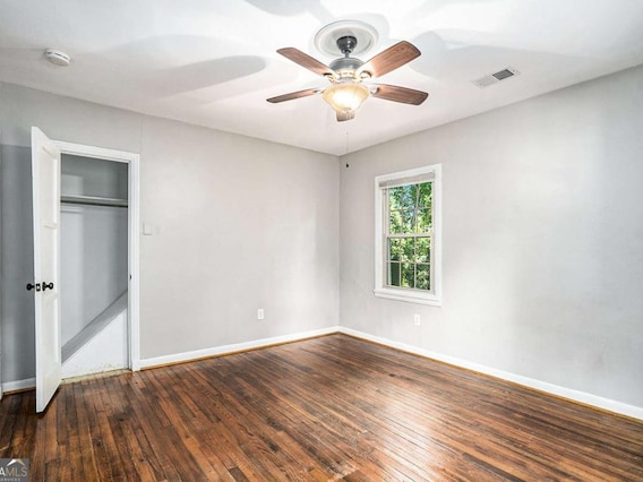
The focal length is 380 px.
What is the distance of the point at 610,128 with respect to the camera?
295 cm

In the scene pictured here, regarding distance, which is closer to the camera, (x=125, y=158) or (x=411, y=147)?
(x=125, y=158)

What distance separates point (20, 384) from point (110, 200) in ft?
6.42

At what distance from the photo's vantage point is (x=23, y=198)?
3239 mm

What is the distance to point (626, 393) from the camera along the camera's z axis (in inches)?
112

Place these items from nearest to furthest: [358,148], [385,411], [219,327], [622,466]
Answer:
[622,466] → [385,411] → [219,327] → [358,148]

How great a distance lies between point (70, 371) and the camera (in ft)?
12.0

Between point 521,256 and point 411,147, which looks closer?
point 521,256

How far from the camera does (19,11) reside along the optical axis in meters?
2.21

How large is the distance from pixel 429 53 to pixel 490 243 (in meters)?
1.96

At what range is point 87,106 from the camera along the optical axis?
3.55 meters

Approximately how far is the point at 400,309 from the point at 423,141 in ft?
6.63

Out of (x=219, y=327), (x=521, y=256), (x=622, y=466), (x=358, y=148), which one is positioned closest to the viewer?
(x=622, y=466)

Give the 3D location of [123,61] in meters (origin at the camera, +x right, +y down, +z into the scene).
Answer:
(-1.47, -1.33, 2.80)

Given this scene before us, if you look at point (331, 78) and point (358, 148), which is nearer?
point (331, 78)

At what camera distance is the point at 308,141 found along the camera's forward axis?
4.86 metres

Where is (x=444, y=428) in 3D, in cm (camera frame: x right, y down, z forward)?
(86, 131, 263)

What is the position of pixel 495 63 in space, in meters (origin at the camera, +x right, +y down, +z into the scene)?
(1.29, -1.32, 2.81)

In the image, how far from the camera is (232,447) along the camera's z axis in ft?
7.75

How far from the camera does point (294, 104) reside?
3.60m

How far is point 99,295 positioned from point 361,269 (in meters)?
3.28

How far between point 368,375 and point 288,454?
158cm

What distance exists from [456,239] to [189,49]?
306cm
